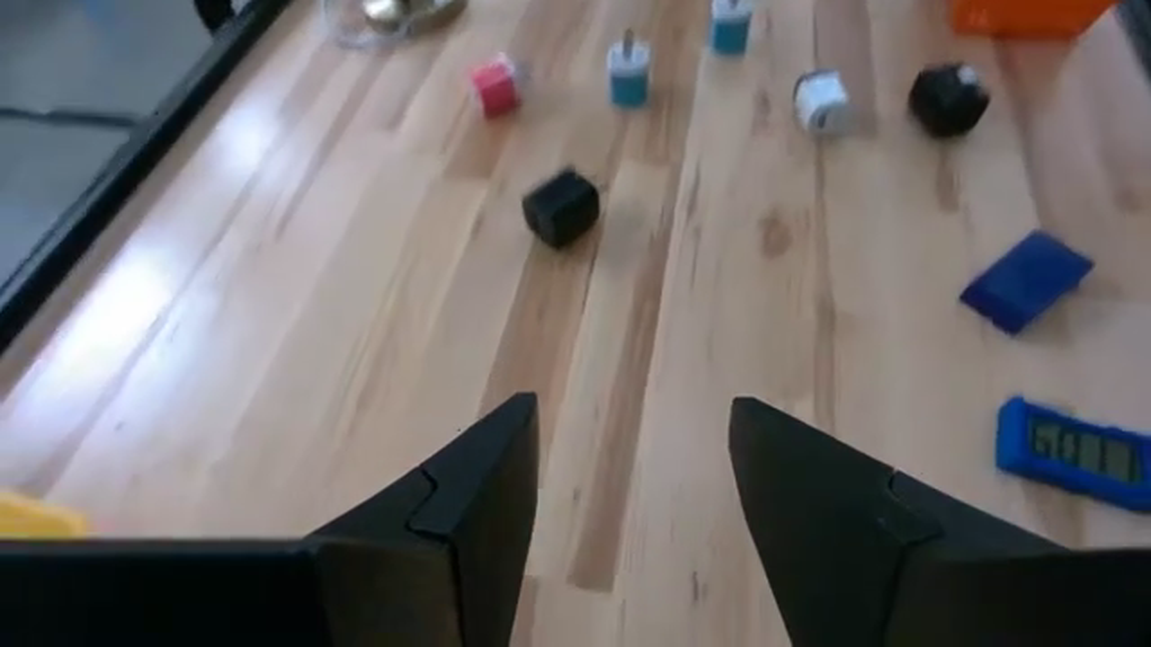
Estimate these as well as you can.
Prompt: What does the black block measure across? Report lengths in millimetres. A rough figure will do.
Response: 48 mm

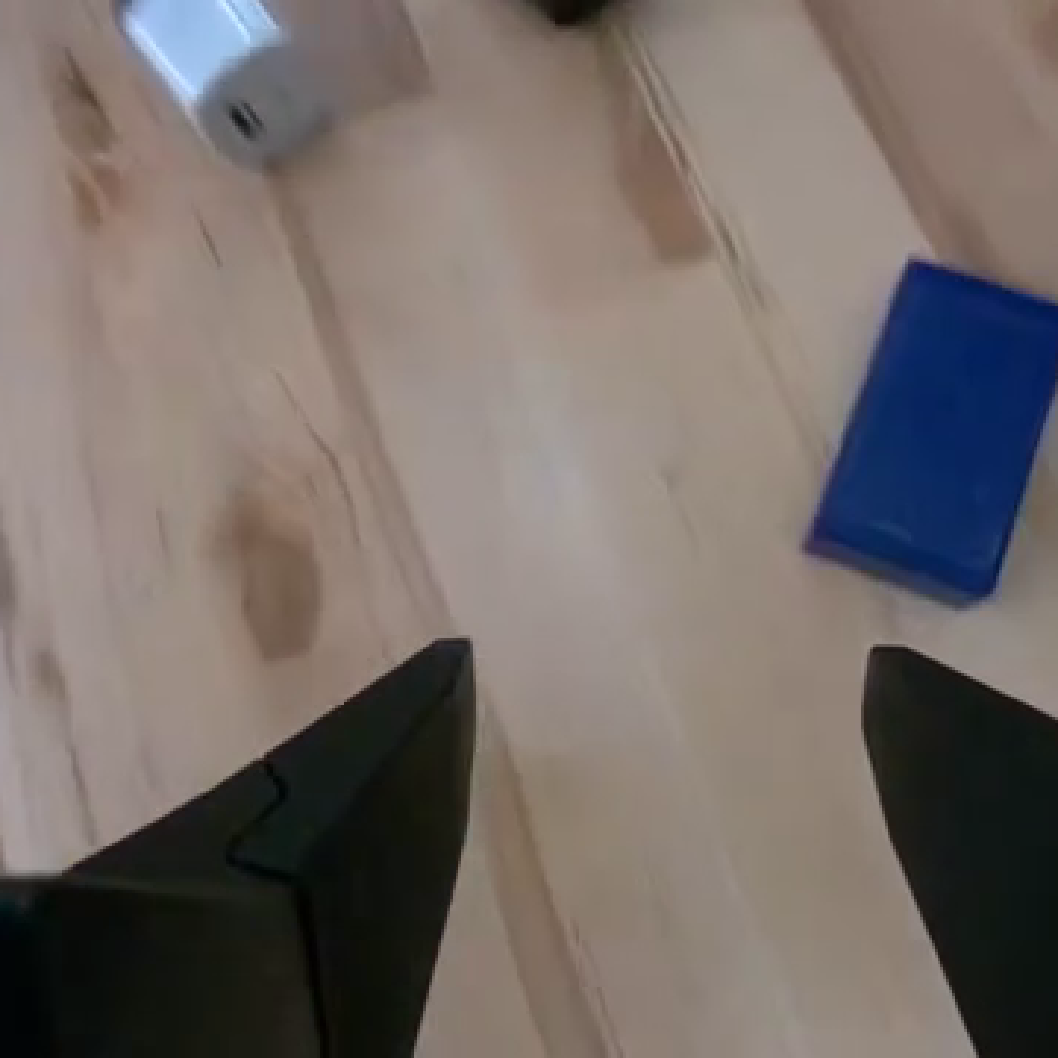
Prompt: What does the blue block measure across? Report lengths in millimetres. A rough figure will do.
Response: 34 mm

